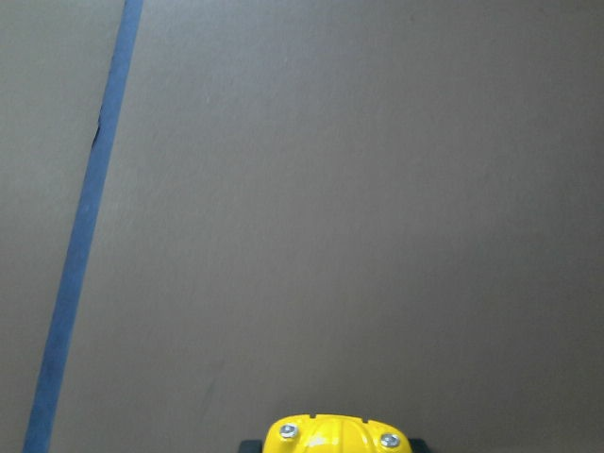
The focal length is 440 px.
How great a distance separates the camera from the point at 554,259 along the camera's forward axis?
17.3cm

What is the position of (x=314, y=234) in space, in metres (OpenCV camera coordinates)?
(0.005, 0.002, 0.185)

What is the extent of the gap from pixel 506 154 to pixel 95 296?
18.5 centimetres

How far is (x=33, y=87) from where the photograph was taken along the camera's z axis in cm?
22.3

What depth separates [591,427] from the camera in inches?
6.04

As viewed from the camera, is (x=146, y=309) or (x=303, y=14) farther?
(x=303, y=14)

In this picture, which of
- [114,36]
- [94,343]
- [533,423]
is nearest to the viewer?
[533,423]

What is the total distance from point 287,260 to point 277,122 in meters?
0.066

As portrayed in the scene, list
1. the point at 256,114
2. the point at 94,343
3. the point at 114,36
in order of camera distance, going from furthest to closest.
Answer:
the point at 114,36 > the point at 256,114 > the point at 94,343

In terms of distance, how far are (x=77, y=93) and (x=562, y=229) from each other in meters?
0.231

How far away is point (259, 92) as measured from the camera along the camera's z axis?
20.9 cm

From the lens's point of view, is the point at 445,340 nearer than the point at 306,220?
Yes

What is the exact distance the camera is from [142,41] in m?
0.226

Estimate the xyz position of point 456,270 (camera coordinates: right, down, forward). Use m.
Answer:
(0.061, 0.016, 0.175)

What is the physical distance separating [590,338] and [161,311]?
0.166 meters

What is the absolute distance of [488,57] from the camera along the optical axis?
0.671 ft

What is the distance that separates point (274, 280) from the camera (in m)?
0.180

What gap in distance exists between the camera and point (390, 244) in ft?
0.592

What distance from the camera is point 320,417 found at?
14.2 centimetres

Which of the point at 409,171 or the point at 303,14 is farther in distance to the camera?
the point at 303,14

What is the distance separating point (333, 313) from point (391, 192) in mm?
57

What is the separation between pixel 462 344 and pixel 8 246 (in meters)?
0.198

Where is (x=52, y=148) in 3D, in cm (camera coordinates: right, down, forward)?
(-12.0, -3.9, 21.0)
